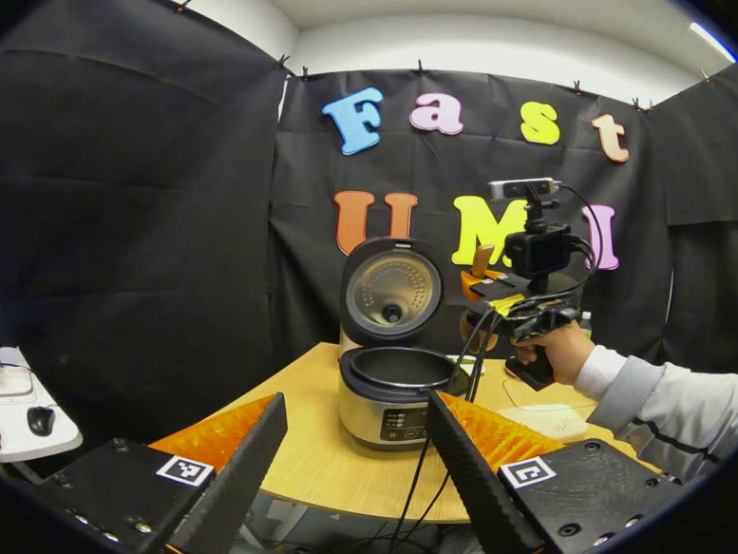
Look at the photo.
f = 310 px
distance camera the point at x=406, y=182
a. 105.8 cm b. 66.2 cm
a

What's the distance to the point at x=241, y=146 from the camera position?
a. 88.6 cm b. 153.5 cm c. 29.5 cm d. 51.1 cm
a

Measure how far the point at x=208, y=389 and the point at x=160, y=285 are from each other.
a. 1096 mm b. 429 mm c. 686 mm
b

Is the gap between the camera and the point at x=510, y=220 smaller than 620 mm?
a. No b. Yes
a

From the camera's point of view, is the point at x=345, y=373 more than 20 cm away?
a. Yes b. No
a

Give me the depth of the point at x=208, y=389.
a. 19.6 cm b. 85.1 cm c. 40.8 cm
b

